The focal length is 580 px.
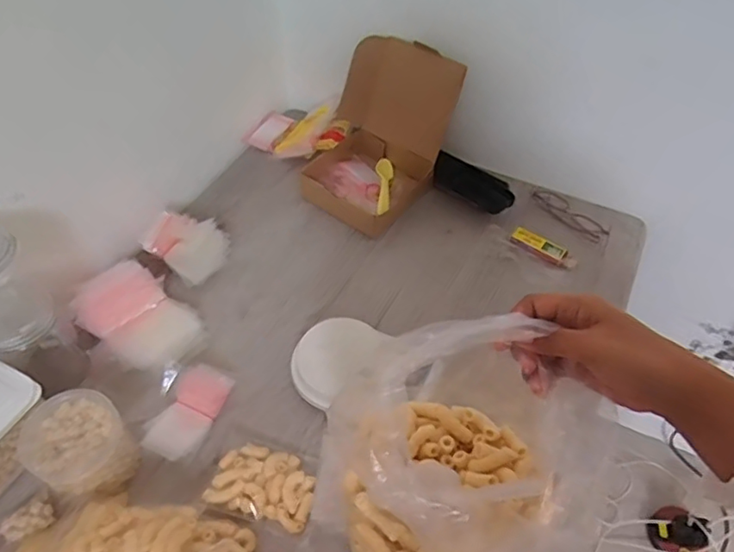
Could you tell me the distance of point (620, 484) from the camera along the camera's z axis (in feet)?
4.49

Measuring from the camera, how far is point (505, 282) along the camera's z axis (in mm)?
831

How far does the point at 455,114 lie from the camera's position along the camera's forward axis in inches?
37.25

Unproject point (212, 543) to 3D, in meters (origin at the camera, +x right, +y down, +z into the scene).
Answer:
(-0.156, 0.271, 0.585)

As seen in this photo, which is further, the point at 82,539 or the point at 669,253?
the point at 669,253

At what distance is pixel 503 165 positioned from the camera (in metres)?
1.00

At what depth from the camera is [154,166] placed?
3.051 ft

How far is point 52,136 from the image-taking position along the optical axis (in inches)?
33.20

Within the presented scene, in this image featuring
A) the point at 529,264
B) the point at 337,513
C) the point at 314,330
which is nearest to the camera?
the point at 337,513

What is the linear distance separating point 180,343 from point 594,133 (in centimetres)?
66.5

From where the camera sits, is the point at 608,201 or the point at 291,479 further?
the point at 608,201

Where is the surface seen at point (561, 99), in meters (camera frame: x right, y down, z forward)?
(0.274, -0.249, 0.812)

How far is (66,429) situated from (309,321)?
32.4 centimetres

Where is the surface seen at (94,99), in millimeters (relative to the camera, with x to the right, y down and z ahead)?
(-411, -266, 867)

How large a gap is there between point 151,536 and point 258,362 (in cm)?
25.6

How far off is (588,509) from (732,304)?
2.715 ft

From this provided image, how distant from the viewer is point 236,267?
82.3 centimetres

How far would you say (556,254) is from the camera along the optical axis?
86.4cm

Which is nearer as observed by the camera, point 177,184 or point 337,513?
point 337,513

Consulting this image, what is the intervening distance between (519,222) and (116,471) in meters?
0.64

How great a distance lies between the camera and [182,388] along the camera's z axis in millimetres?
707

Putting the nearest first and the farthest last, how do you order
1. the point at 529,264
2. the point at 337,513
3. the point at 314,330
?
1. the point at 337,513
2. the point at 314,330
3. the point at 529,264

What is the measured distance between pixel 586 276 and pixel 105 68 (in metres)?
0.78
